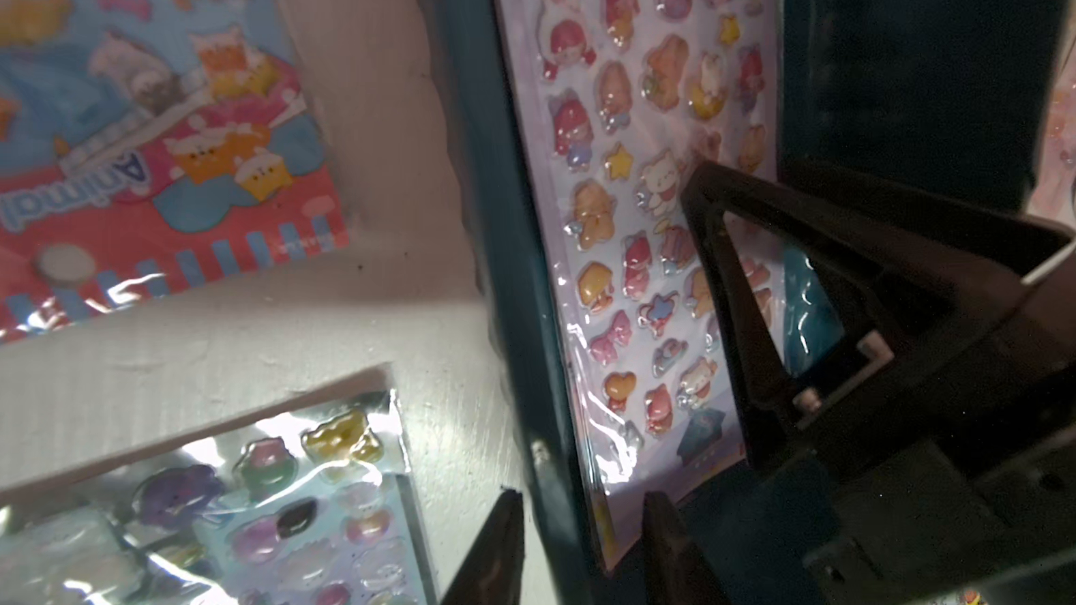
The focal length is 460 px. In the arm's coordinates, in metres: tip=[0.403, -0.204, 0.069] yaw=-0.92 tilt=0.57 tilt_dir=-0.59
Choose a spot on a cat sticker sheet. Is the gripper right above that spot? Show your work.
Cat sticker sheet: pixel (125, 173)
Where the gripper would land: (489, 392)
Offset right in the image ≈ -0.068 m
Offset up in the image ≈ 0.066 m
Image right, in the arm's axes = (cos(yaw), sin(yaw)) = (cos(-0.92), sin(-0.92)) = (0.606, -0.796)
Image up, in the arm's axes = (-sin(yaw), cos(yaw)) = (0.796, 0.606)
Move = offset right × image right + offset up × image up = -0.068 × (0.606, -0.796) + 0.066 × (0.796, 0.606) = (0.011, 0.094) m
Target = tip + move = (0.403, -0.204) + (0.011, 0.094) = (0.414, -0.110) m
Distance to move = √(0.011² + 0.094²) = 0.095 m
Lined up (within 0.02 m)? 0.095 ≥ 0.02, so no
